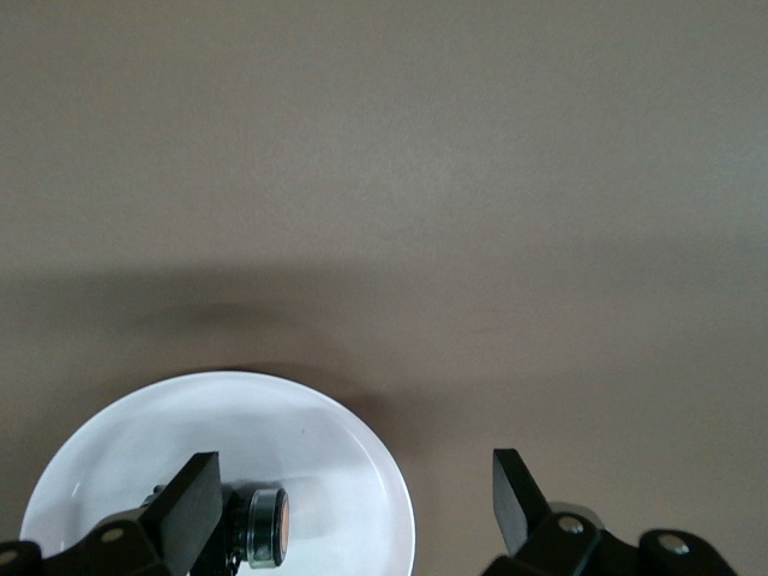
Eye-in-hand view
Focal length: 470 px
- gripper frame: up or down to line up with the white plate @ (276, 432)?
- down
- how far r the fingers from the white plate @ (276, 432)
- 8.6 centimeters
